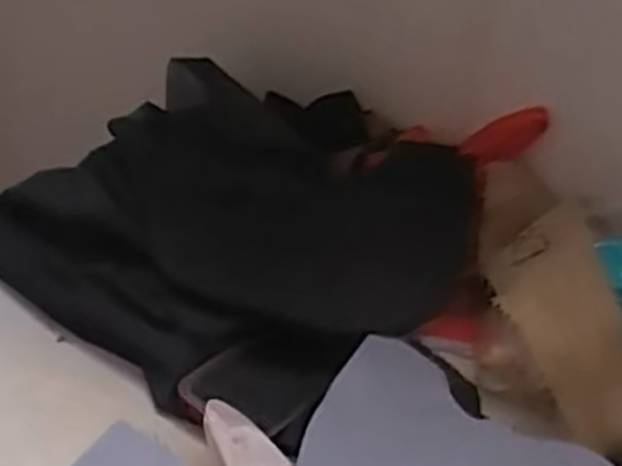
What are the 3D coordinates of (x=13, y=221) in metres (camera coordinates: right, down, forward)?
(-0.251, -0.010, 0.723)

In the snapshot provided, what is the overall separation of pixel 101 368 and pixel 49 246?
0.430 feet

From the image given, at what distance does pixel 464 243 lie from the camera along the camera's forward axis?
2.420ft

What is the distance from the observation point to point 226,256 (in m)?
0.68

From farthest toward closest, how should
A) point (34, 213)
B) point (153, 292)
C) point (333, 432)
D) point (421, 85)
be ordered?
1. point (421, 85)
2. point (34, 213)
3. point (153, 292)
4. point (333, 432)

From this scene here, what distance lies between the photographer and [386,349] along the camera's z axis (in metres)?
0.62

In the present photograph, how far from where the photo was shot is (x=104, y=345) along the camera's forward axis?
25.35 inches

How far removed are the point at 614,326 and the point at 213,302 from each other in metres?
0.28

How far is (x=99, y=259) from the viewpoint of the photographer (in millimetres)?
679

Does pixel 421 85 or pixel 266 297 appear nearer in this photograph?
pixel 266 297

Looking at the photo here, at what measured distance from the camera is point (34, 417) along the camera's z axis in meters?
0.60

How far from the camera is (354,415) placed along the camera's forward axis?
58.2 centimetres

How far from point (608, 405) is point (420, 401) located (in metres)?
0.12

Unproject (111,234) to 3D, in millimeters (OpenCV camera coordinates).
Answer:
(-160, 2, 690)

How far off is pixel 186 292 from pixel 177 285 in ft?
0.03

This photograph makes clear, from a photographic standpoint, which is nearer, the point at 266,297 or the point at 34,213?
the point at 266,297

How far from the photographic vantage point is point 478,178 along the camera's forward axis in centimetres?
74.1

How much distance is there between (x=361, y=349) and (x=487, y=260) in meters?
0.16

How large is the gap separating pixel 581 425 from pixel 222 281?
27.7 cm

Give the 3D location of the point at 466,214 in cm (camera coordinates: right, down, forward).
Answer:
(13.0, -1.4, 74.8)

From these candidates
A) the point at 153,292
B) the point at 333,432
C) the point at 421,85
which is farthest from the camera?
the point at 421,85

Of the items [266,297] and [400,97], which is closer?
[266,297]

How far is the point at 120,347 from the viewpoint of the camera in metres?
0.64
